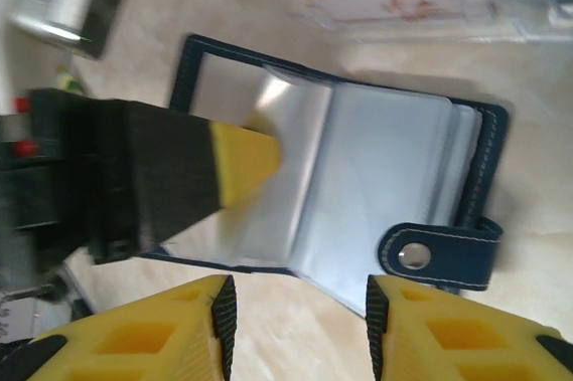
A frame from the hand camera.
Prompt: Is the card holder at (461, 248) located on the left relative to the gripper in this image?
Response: no

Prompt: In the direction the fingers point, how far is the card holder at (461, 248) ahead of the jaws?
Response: 1.4 inches

